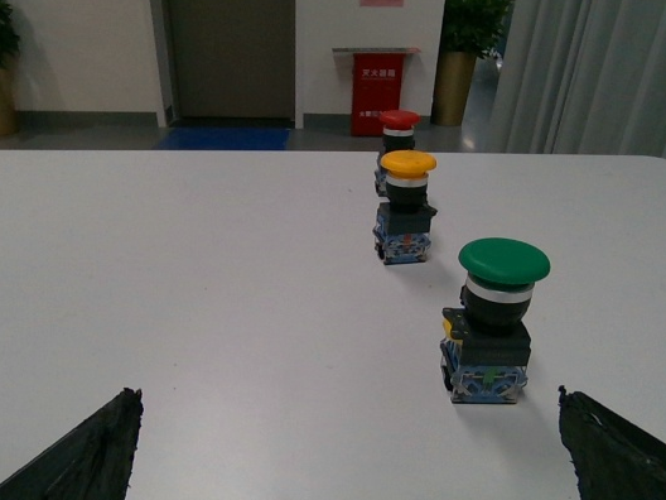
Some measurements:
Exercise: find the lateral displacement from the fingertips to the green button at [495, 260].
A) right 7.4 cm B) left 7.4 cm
A
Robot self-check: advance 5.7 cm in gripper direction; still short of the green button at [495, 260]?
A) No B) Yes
B
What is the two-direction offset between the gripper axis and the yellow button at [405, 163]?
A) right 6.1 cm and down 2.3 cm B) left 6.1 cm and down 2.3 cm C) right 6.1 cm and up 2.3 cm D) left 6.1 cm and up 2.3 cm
A
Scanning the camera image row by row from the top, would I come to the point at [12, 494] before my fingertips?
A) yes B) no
B
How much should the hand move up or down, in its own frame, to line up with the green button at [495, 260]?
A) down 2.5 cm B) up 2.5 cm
A
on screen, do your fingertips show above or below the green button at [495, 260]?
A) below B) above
A
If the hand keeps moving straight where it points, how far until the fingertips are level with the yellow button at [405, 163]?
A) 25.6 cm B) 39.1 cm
A
